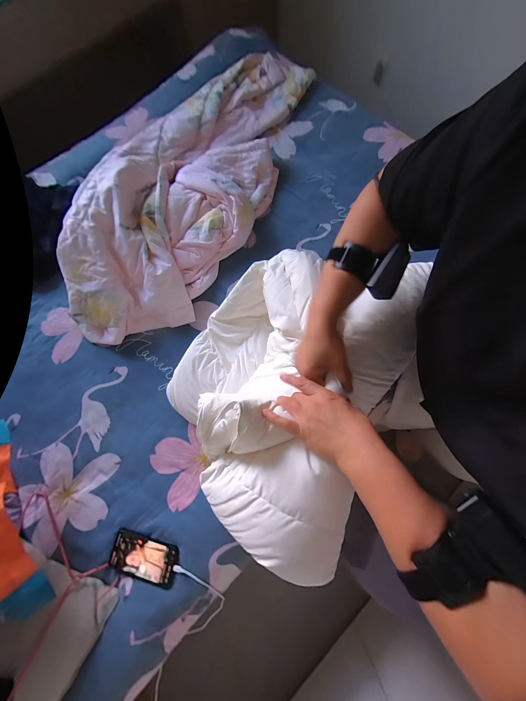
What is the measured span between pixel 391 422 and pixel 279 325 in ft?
1.768

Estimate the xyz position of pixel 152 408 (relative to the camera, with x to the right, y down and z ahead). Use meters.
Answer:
(-0.320, 0.168, 0.681)

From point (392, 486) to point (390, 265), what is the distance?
0.263m

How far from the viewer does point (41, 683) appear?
45.6 centimetres

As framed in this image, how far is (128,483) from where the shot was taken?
0.630m

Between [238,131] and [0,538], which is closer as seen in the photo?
[0,538]

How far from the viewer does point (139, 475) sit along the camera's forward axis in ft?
2.081

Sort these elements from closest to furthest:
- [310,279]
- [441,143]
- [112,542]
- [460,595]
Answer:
[460,595] → [441,143] → [310,279] → [112,542]

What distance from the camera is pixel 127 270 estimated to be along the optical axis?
2.186 feet

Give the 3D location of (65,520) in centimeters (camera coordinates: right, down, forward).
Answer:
(-51.1, 43.9, 60.7)

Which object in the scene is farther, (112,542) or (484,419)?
(112,542)

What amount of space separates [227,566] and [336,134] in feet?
4.613

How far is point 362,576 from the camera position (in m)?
0.604

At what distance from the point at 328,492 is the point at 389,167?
1.348 ft

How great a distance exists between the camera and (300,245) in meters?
0.786

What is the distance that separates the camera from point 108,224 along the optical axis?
65.5 centimetres

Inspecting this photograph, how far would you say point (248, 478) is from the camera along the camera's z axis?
333 millimetres

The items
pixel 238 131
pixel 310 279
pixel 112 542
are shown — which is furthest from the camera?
pixel 238 131

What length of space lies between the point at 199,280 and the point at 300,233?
1.230 feet

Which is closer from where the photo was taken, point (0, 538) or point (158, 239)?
point (0, 538)

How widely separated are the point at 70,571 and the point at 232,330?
697 millimetres

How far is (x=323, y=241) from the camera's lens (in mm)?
780

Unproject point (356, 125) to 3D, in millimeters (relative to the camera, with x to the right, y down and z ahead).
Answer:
(346, -829, 865)
